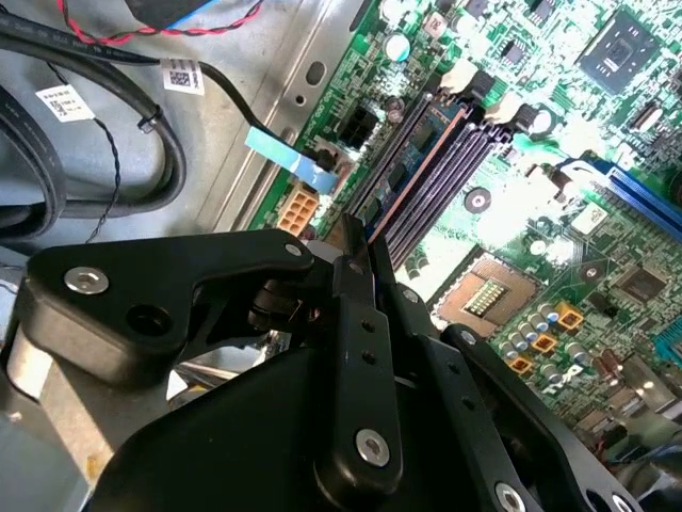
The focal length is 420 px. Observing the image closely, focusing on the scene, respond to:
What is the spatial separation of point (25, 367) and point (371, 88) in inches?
5.35

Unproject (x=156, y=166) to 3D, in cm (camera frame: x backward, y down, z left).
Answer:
(-18.3, -3.8, 8.0)

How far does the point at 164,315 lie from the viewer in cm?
7.1

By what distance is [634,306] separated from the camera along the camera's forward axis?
8.66 inches

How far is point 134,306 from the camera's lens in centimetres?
6.8

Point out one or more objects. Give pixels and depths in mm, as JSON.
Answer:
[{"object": "ram", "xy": [426, 144], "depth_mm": 156}]

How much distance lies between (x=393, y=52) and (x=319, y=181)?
0.05 m

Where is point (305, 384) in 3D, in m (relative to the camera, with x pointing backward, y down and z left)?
(-0.078, 0.024, 0.006)

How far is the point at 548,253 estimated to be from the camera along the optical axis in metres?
0.20

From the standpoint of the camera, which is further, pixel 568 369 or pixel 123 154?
pixel 568 369

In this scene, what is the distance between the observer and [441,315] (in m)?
0.21

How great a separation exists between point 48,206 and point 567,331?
9.79 inches

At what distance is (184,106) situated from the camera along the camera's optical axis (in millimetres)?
170

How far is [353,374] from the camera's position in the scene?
0.07 m

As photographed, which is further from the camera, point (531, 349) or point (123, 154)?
point (531, 349)

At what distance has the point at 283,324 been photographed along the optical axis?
4.31 inches

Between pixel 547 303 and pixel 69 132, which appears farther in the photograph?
pixel 547 303

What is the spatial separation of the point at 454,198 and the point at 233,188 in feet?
0.32
